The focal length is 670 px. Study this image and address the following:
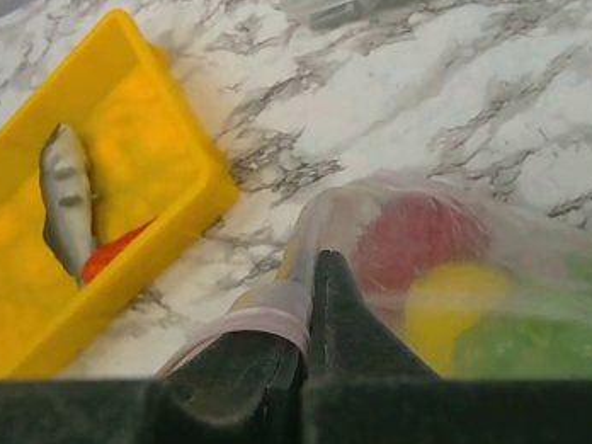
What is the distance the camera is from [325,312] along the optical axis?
0.11m

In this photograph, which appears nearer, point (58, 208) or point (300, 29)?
point (300, 29)

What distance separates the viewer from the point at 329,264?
0.14 meters

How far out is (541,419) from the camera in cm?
3.2

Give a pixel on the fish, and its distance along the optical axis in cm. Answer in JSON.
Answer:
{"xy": [65, 203], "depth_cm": 65.5}

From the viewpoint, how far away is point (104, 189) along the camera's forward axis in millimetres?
685

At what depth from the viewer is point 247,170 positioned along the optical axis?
59.4 centimetres

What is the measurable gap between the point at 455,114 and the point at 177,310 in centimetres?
29.1

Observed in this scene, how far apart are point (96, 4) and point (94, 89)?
5.57 inches

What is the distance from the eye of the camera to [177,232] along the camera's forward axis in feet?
1.88

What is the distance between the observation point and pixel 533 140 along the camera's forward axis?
18.07 inches

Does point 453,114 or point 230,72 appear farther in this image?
point 230,72

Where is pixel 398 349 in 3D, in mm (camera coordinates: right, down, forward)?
(14, 17, 91)

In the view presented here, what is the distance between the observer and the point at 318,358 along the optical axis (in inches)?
3.52

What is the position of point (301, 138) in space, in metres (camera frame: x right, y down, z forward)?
(0.006, -0.072, 0.571)

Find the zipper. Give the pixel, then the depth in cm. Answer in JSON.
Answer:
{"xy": [249, 324], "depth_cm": 10.3}

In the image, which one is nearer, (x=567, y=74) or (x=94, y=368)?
(x=567, y=74)

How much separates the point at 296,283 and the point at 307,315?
1.9 cm

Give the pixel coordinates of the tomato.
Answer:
(410, 240)

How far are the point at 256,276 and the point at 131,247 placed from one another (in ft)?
0.34
